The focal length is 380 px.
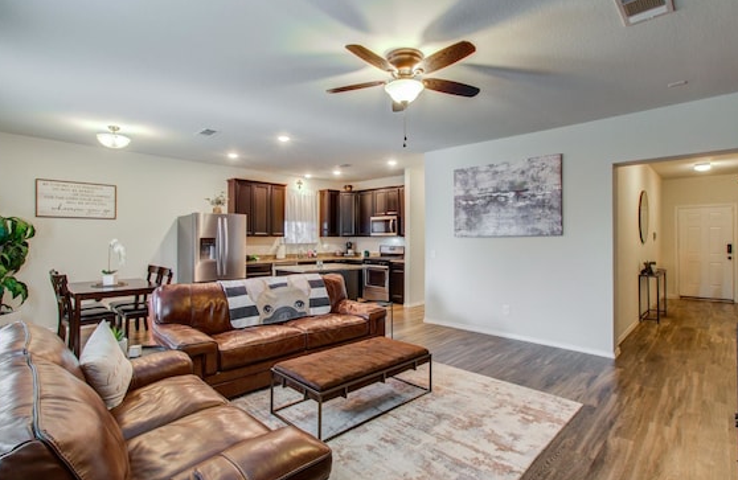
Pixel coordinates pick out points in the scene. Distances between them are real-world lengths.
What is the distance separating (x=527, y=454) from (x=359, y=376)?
3.84ft

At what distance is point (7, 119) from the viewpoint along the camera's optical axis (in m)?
4.28

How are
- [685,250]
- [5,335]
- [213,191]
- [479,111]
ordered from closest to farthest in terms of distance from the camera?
[5,335], [479,111], [213,191], [685,250]

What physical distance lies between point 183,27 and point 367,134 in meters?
2.69

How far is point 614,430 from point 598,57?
106 inches

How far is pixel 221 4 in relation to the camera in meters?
2.15

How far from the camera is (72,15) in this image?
7.32ft

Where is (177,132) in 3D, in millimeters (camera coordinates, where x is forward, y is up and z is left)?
(4752, 1339, 2385)

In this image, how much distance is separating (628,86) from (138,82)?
13.8 feet

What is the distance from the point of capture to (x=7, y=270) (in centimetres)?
454

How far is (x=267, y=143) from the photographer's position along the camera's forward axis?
526 centimetres

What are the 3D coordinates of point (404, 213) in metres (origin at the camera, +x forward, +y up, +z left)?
(7.45, 0.52, -0.69)

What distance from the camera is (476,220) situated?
17.6ft

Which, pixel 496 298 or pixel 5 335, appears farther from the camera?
pixel 496 298

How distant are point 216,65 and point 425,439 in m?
3.11

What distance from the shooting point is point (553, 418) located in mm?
2859

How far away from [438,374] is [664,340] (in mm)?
3426

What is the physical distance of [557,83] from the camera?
10.7 ft

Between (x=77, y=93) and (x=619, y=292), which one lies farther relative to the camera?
(x=619, y=292)

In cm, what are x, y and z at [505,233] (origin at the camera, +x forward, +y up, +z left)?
(507, 9, -183)

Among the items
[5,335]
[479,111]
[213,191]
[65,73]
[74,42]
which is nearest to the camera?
[5,335]

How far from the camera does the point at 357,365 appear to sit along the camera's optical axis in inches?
109

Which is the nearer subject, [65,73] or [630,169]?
[65,73]
